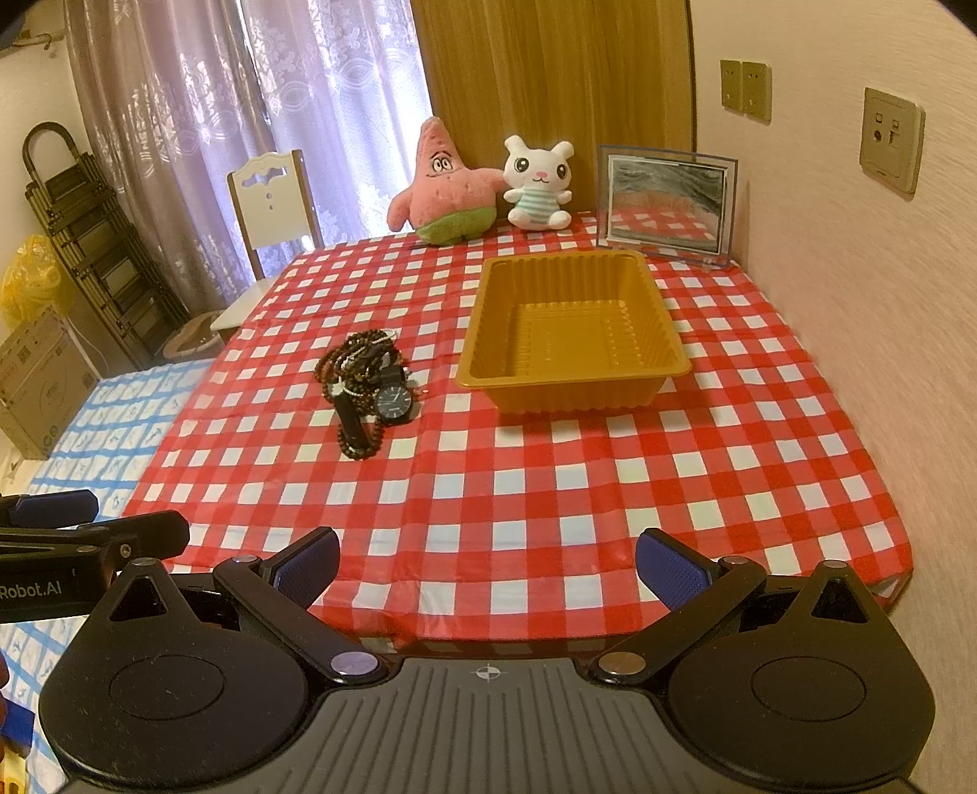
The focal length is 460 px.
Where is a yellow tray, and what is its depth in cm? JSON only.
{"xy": [565, 331], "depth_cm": 53.7}
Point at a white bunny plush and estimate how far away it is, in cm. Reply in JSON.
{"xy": [537, 174], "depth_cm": 69.8}
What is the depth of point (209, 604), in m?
0.074
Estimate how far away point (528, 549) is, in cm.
33.8
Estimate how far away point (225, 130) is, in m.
1.315
